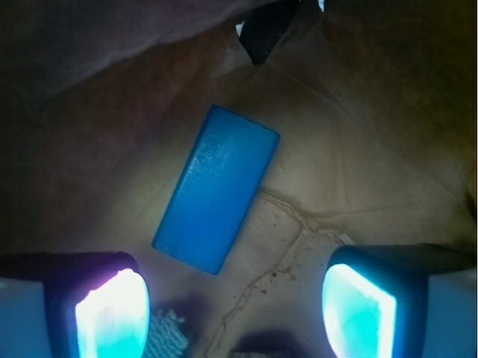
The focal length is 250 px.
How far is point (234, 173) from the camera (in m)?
0.10
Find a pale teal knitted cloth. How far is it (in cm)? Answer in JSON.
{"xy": [166, 334], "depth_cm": 10.4}
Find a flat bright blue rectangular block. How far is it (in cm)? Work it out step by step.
Pixel: (216, 188)
Endpoints: (184, 263), (247, 119)
Size in pixels = √((247 - 184)² + (263 - 119)²) = 157 px
Real size ≈ 6.1 cm
Depth = focal length × real size / size in pixels = 250 × 6.1 / 157 = 9.7 cm
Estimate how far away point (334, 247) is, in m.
0.11
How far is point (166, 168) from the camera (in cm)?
11.4
